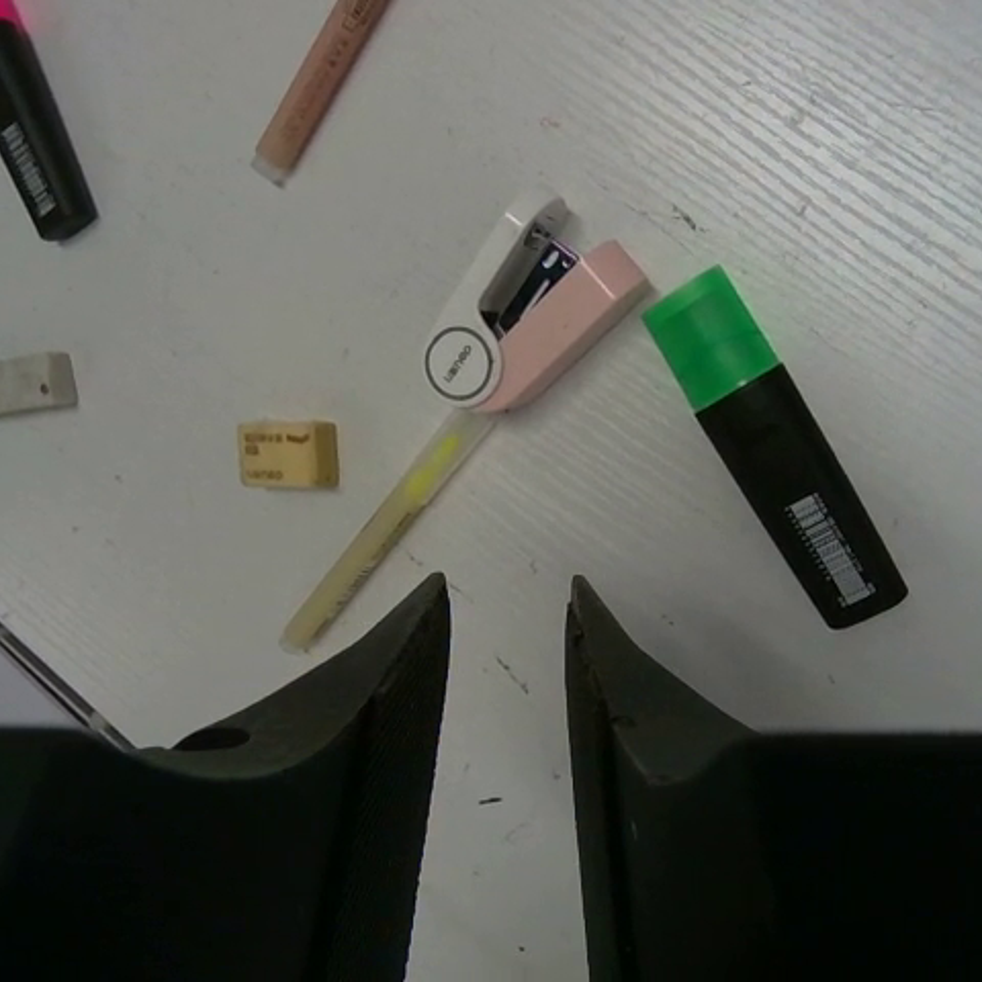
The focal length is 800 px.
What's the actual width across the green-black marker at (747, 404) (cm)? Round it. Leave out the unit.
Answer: 3
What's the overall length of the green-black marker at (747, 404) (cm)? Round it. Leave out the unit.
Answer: 10
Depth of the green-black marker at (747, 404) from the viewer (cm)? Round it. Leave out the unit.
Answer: 22
